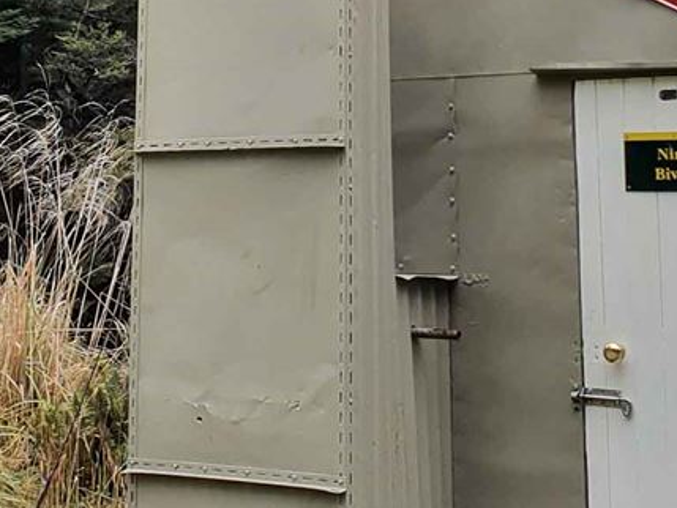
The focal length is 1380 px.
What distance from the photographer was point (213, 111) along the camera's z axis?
4.25 meters

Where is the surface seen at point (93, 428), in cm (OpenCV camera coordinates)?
(-115, 82, 660)

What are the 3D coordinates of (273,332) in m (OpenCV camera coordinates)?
(-0.19, 0.23, 4.10)

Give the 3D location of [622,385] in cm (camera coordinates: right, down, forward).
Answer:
(85, 40, 410)

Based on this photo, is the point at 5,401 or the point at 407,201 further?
the point at 5,401

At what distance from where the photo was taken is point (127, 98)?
16.8 metres

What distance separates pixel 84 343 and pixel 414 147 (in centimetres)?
509

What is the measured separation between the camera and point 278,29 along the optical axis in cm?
412

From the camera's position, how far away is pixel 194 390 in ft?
14.0

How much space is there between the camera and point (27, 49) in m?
20.6

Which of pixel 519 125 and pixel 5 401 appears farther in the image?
pixel 5 401

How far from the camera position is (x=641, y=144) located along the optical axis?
4061mm

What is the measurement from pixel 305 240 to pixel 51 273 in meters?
3.52

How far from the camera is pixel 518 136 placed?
169 inches

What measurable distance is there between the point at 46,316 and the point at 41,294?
0.69 ft

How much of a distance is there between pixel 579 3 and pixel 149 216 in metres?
1.49

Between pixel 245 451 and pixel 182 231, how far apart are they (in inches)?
28.2

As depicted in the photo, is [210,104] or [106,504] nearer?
[210,104]

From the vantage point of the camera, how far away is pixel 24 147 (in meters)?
7.82

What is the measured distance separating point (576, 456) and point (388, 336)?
0.71m

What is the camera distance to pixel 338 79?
3986 millimetres
